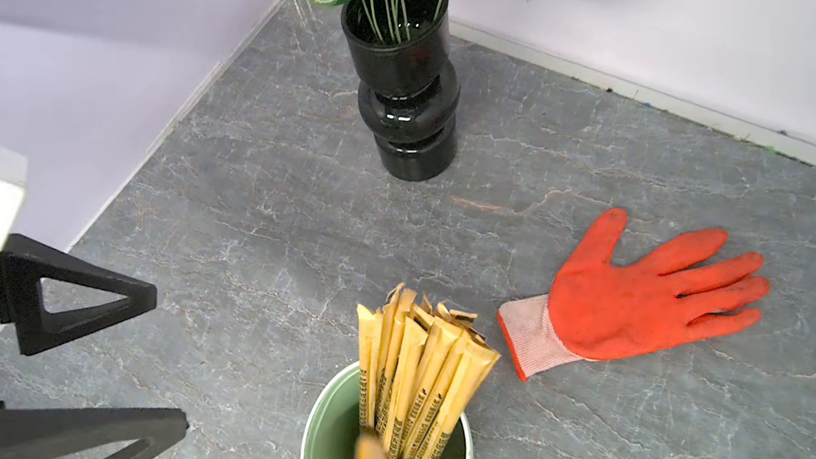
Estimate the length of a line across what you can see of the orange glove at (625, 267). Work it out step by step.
Physical size ≈ 13.4 cm
Edge pixels: (612, 208), (645, 353)
Size in pixels = √((645 - 612)² + (353 - 208)²) = 149 px
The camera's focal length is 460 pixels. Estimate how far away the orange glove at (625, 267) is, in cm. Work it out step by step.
Depth = focal length · physical size / size in pixels = 460 · 13.4 / 149 = 41.4 cm
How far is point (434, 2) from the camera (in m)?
0.374
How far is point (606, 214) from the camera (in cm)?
45.2
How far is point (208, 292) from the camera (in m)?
0.537
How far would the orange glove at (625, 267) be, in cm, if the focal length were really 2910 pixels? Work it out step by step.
Depth = focal length · physical size / size in pixels = 2910 · 13.4 / 149 = 261.7 cm
